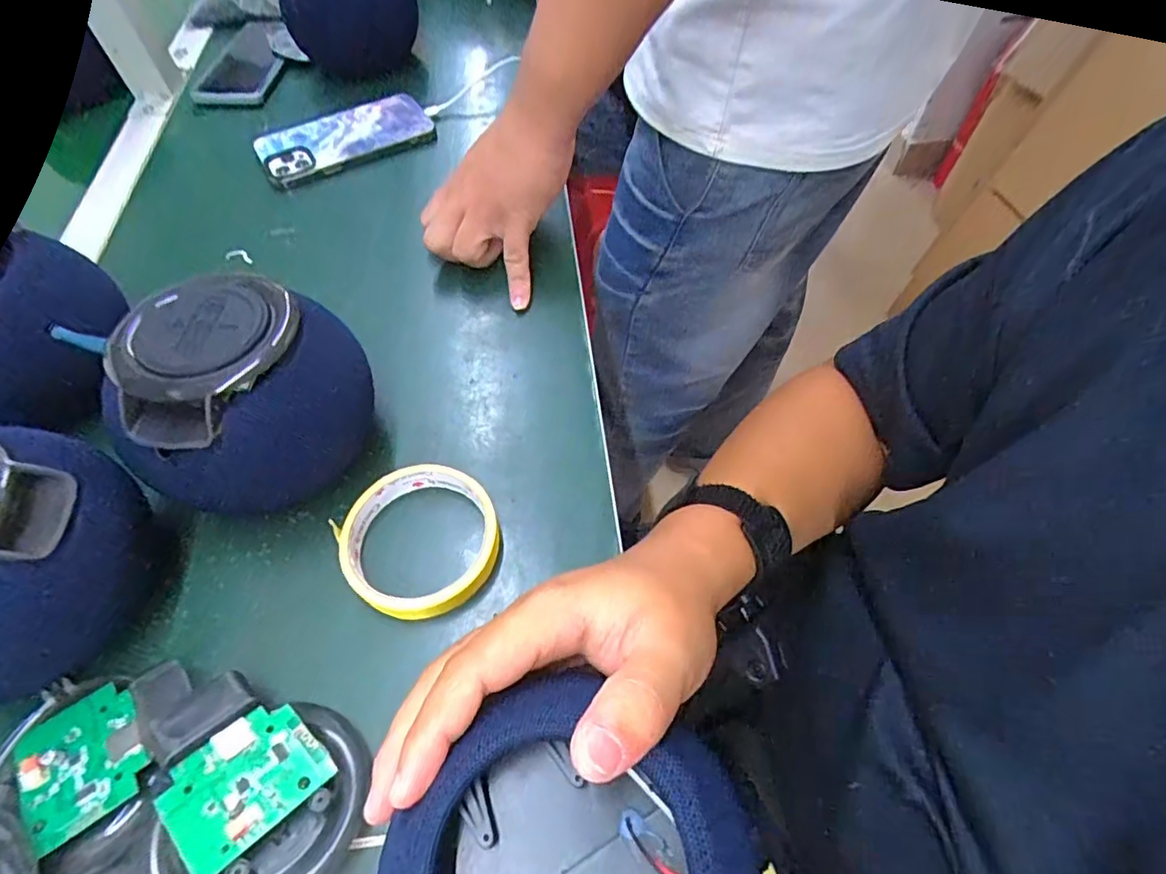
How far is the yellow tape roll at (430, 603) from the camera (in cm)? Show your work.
Edge pixels: (332, 533), (501, 533)
Real size across the view ≈ 9.8 cm
Size in the image = 501 - 332 = 169 px
Focal length ≈ 580 px
Depth = focal length * real size / size in the image = 580 * 9.8 / 169 = 33.6 cm
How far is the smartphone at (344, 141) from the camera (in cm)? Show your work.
Edge pixels: (261, 166), (427, 111)
Real size across the view ≈ 16.7 cm
Size in the image = sqrt((427 - 261)^2 + (166 - 111)^2) = 175 px
Depth = focal length * real size / size in the image = 580 * 16.7 / 175 = 55.3 cm
